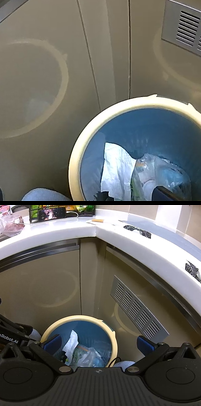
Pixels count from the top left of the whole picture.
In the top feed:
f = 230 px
Tell me if the white crumpled paper near <116, 170> would slide into a 170 mm opening without touching the sides. Answer yes or no.
Yes
